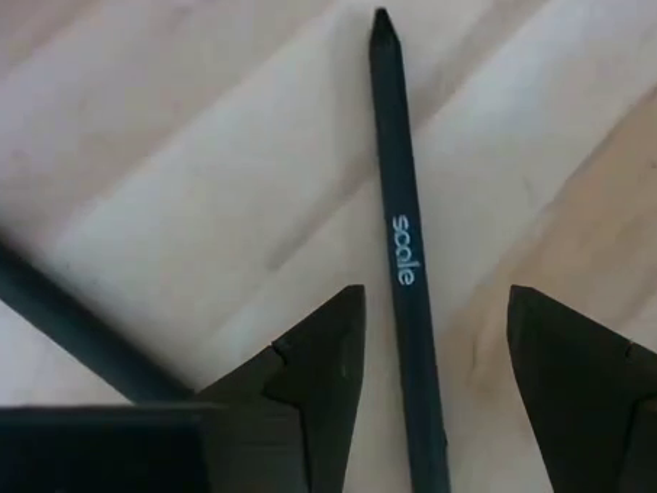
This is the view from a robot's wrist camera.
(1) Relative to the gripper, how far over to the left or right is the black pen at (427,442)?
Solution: 0.4 cm left.
